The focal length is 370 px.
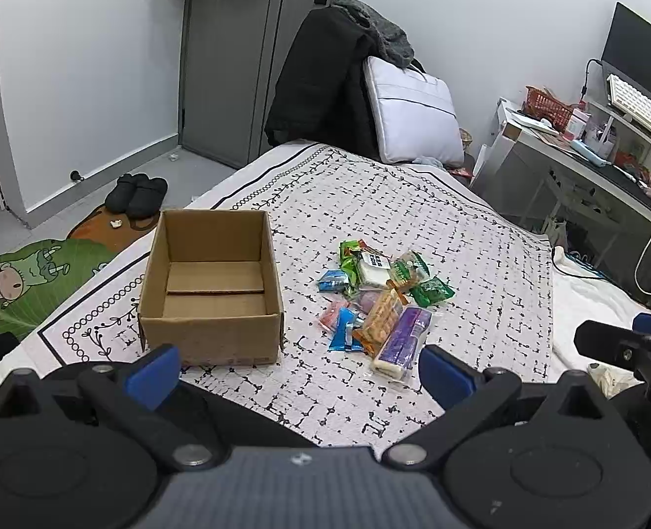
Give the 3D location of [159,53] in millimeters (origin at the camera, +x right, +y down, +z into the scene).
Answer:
(-725, -943, 1320)

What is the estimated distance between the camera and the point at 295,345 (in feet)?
1.520

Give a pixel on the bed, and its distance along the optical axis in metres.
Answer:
(402, 206), 0.757 metres

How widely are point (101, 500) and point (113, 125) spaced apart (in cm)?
164.3

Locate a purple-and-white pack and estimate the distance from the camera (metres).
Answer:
(399, 342), 0.458 metres

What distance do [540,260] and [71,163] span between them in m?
1.606

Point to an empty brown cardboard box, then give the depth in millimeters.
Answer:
[211, 286], 506 millimeters

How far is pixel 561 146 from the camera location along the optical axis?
707mm

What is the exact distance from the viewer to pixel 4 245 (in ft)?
3.231

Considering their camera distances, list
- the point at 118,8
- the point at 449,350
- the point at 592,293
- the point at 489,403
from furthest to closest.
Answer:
the point at 118,8
the point at 592,293
the point at 449,350
the point at 489,403

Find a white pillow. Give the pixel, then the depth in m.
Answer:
(412, 121), 0.884 m

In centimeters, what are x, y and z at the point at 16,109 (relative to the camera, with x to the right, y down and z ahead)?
(-104.1, -52.9, 82.9)

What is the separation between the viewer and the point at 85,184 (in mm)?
1263

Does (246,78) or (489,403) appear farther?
(246,78)

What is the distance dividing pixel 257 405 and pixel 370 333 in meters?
0.165

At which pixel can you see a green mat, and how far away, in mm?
(32, 276), 932 mm

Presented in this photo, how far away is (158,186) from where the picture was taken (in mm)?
1364

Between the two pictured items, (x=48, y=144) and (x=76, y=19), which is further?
(x=48, y=144)

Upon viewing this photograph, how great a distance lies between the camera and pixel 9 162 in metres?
0.923

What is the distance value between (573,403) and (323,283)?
1.540 ft

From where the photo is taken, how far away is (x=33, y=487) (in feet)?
0.124

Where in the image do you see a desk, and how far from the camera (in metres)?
(599, 173), 0.669 metres

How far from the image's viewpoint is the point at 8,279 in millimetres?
891
